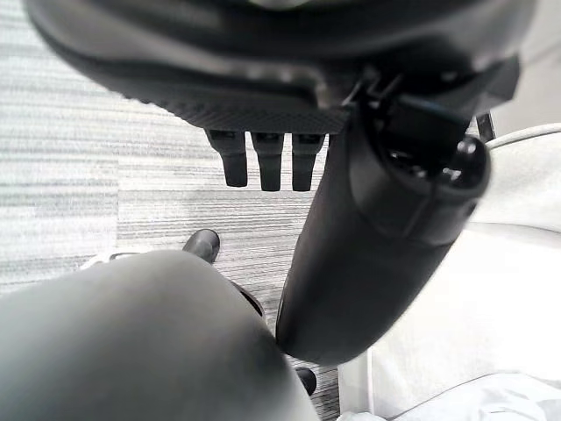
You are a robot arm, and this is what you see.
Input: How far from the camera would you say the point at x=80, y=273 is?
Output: Around 11.9 cm.
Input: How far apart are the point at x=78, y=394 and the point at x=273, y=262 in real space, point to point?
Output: Around 50.3 cm.
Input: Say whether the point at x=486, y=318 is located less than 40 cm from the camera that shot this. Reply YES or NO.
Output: YES.
